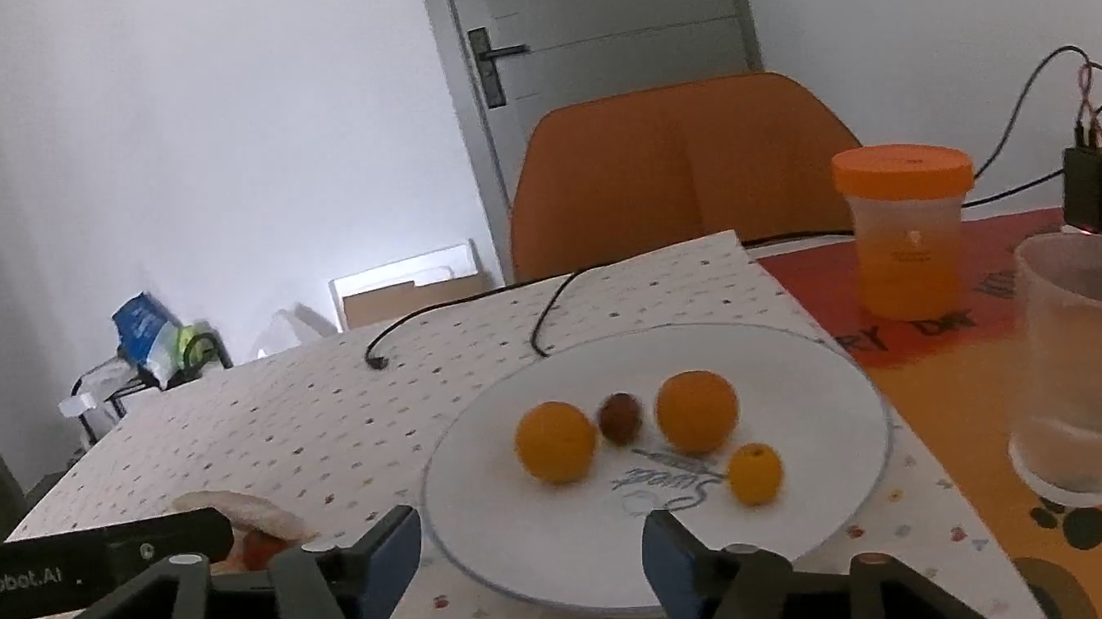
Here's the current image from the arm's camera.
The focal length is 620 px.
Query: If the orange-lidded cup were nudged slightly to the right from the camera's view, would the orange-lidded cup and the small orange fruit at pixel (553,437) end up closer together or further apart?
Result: Further apart
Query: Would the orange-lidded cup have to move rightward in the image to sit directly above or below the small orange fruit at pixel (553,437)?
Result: No
